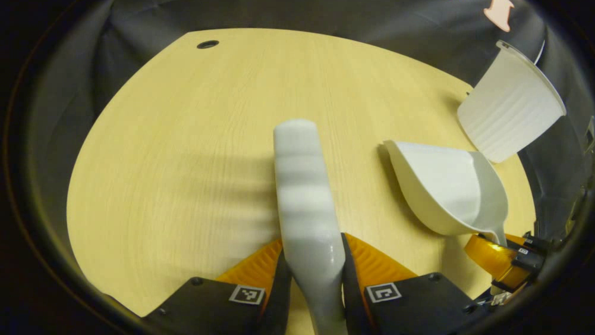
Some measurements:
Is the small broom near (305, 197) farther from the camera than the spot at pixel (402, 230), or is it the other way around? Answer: the spot at pixel (402, 230)
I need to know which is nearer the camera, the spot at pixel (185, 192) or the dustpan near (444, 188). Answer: the spot at pixel (185, 192)
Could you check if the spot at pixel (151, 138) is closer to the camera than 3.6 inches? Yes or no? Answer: no
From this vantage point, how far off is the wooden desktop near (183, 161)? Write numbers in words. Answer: eight inches
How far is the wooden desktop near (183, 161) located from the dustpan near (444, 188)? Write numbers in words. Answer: fourteen inches
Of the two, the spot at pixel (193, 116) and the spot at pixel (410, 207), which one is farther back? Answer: the spot at pixel (193, 116)
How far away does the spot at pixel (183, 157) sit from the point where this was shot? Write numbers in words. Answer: eight inches
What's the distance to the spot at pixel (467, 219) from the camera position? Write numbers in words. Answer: seven inches
